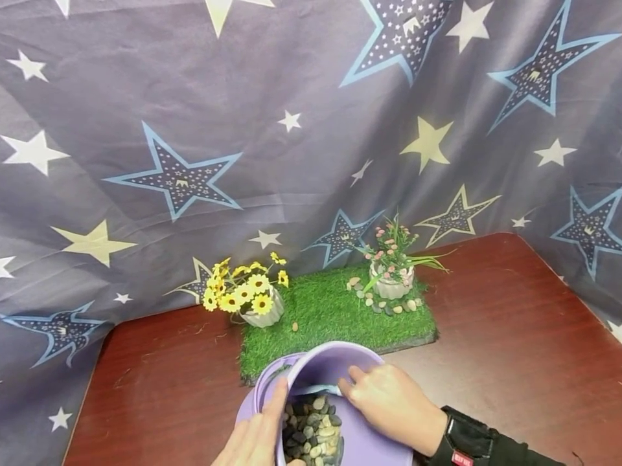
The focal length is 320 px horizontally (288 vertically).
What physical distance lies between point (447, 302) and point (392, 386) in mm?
328

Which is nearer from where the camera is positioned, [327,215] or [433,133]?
[433,133]

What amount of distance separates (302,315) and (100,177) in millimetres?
444

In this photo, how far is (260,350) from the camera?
0.642 metres

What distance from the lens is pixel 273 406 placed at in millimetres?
326

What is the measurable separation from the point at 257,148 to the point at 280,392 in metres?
0.356

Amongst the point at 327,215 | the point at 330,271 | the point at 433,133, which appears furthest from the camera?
the point at 330,271

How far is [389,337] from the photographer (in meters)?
0.607

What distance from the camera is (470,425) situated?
341 mm

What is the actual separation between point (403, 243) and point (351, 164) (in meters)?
0.231

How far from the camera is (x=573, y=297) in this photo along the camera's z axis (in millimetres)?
591

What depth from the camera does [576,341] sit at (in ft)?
1.763

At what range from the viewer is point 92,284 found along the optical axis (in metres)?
0.618

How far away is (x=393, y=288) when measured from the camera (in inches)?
24.64

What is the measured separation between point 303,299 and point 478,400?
379mm

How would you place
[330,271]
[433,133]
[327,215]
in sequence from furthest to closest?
[330,271], [327,215], [433,133]

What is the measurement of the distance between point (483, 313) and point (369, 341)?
237 mm

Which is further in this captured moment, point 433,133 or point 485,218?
point 485,218

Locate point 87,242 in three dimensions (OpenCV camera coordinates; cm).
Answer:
(-36.0, 1.7, 54.1)

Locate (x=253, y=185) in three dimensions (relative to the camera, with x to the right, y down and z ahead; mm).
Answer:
(-94, -87, 528)

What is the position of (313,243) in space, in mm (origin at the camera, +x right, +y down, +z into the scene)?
(6, 24, 646)

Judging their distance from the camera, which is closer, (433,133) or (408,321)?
(433,133)

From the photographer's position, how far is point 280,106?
0.427m
